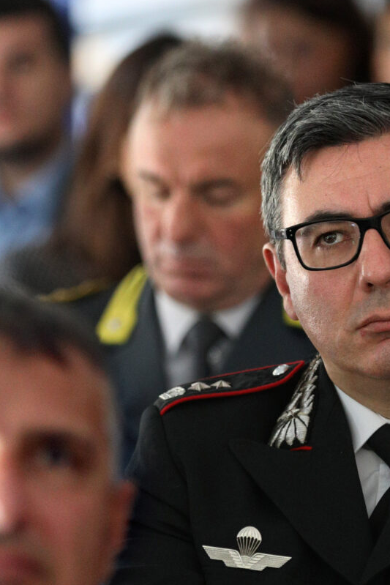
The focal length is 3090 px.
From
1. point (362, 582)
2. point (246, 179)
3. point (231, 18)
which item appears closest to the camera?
point (362, 582)

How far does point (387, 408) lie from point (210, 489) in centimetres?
24

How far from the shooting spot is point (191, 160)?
217 inches

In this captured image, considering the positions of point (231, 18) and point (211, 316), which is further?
point (231, 18)

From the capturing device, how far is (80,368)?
2529 mm

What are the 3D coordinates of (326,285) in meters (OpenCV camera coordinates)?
(0.16, -0.01, 3.81)

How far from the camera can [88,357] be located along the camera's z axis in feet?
8.44

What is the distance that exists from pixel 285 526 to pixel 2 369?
1.38m

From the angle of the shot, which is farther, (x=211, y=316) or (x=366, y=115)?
(x=211, y=316)

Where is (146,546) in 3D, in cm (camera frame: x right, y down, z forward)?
(-6, 32, 386)

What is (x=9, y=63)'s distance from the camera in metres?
8.83

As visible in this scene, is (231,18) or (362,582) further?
(231,18)

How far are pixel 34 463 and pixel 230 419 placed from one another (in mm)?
1581

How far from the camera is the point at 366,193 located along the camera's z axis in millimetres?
3780

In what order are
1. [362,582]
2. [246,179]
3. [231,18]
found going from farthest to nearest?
[231,18], [246,179], [362,582]

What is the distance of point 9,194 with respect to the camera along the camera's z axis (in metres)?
8.89

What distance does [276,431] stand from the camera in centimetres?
394

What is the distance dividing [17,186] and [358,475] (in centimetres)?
519

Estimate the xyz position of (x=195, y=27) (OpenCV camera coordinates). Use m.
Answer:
(0.00, -1.08, 12.61)

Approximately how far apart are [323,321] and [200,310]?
1.77 meters

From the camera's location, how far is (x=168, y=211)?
552 cm

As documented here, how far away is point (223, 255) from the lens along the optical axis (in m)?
5.47

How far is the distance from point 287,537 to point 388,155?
1.59 feet
